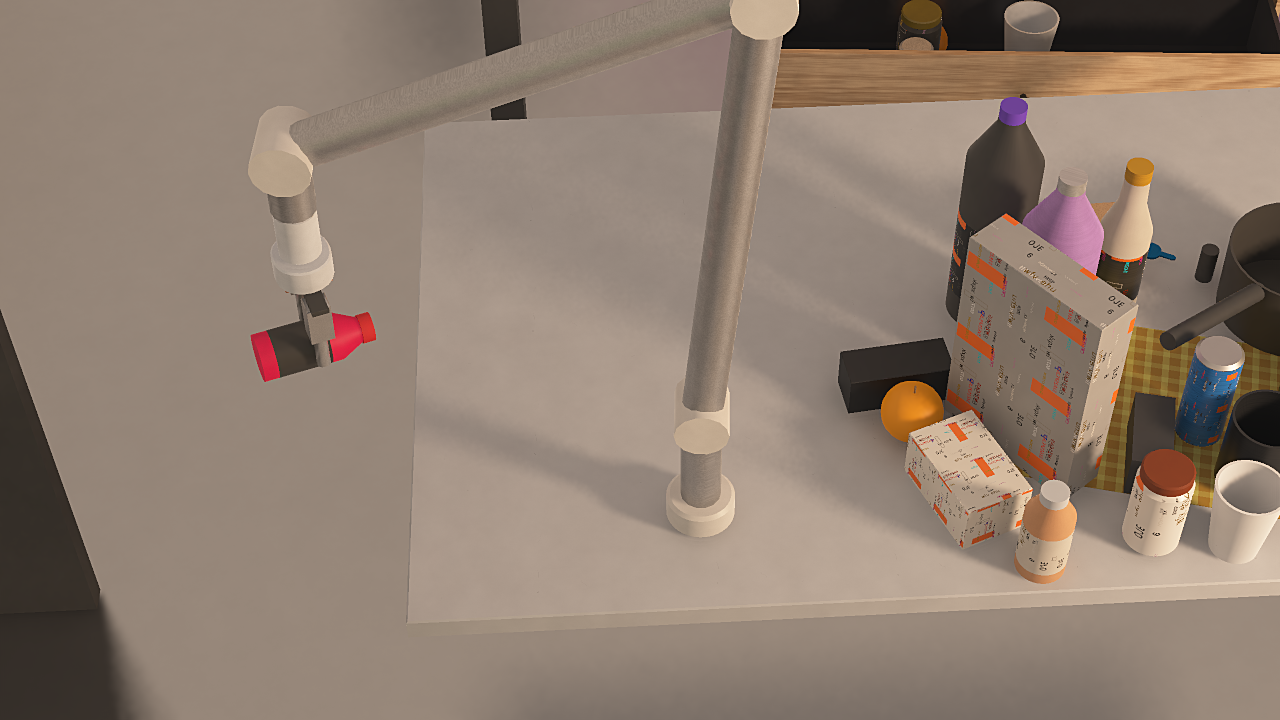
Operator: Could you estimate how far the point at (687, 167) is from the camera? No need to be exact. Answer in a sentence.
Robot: The distance between the lens and the point at (687, 167) is 258 cm.
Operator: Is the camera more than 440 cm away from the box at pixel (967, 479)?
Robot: no
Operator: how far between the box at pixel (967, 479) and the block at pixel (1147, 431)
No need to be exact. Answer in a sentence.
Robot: Measured in 3D, the distance from the box at pixel (967, 479) to the block at pixel (1147, 431) is 22 cm.
